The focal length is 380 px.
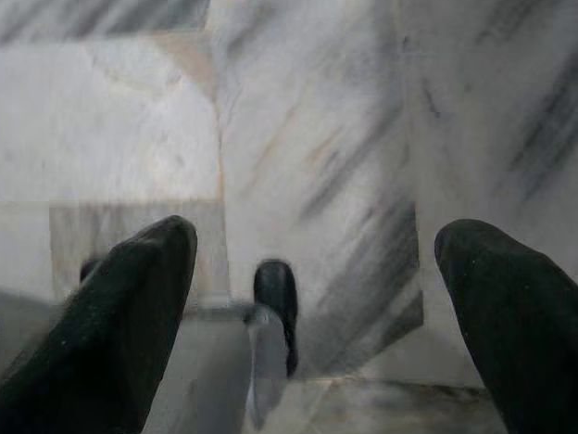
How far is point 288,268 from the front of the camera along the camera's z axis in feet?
2.036

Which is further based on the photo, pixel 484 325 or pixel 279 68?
pixel 279 68

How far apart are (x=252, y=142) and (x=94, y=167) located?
27.6 cm

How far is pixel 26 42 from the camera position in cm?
65.2

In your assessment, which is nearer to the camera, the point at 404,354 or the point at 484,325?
the point at 484,325

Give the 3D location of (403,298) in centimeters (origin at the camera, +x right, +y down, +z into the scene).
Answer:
(18.6, 13.2, 61.0)

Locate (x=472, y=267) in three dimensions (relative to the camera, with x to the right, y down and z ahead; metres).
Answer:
(0.041, 0.011, 0.084)

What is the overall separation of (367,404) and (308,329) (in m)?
0.153

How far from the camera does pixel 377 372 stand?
0.613 metres

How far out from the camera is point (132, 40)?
0.640 metres

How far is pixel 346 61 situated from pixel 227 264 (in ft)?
1.283

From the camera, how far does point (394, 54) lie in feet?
1.998

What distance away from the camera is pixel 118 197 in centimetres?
63.9

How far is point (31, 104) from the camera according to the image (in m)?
0.648

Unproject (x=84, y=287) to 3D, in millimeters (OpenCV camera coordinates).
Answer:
(-36, 12, 65)

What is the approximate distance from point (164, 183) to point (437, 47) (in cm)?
50.3

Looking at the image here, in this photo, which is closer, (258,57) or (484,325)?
(484,325)

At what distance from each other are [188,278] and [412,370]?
605mm

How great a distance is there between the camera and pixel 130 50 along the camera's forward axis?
2.099 feet

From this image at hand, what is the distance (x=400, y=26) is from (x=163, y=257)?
655mm

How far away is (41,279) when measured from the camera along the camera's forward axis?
2.110 feet
